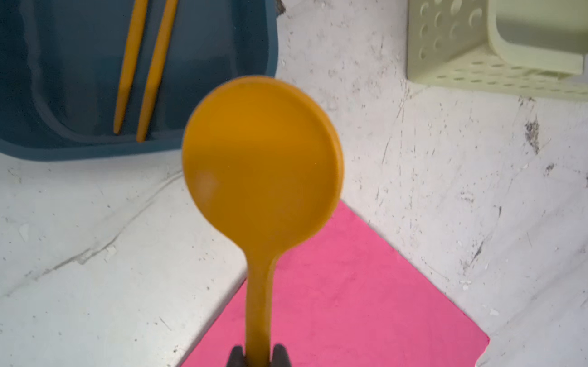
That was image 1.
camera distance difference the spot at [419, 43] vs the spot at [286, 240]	16 cm
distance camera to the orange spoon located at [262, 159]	8 cm
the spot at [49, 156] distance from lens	13 cm
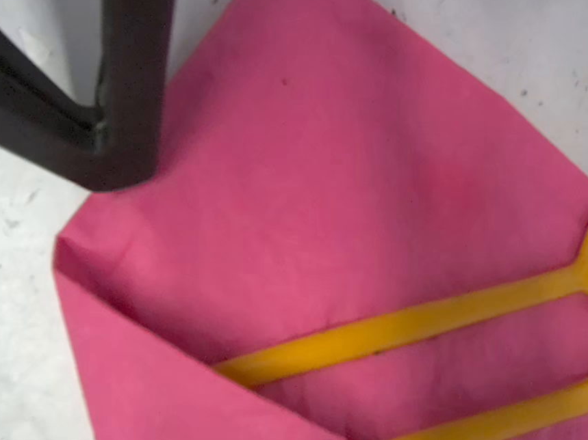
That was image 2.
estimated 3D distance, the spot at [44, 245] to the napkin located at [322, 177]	7 cm
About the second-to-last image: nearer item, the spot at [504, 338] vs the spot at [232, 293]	the spot at [232, 293]
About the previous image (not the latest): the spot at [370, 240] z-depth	25 cm
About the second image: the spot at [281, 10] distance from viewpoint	13 cm
